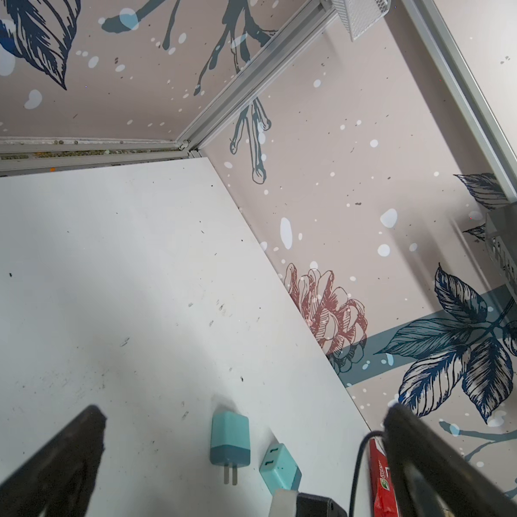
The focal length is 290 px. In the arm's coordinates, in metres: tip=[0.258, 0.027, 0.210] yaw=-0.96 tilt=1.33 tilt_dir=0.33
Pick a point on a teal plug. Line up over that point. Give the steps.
Teal plug: at (231, 424)
Going straight down, the gripper lands at: (5, 481)
Offset right in the image ~ 0.186 m
Offset up in the image ~ 0.059 m
Image right, in the arm's axes = (cos(yaw), sin(yaw)) = (cos(-0.96), sin(-0.96)) = (0.574, -0.819)
Image up, in the arm's axes = (-sin(yaw), cos(yaw)) = (0.819, 0.574)
Move = offset right * image right + offset up * image up = 0.186 * (0.574, -0.819) + 0.059 * (0.819, 0.574) = (0.155, -0.118) m
Target = tip + move = (0.258, 0.027) + (0.155, -0.118) = (0.413, -0.091) m
Length of the move = sqrt(0.155**2 + (-0.118)**2) = 0.195 m
Lined up to begin with (within 0.02 m)? 0.195 >= 0.02, so no
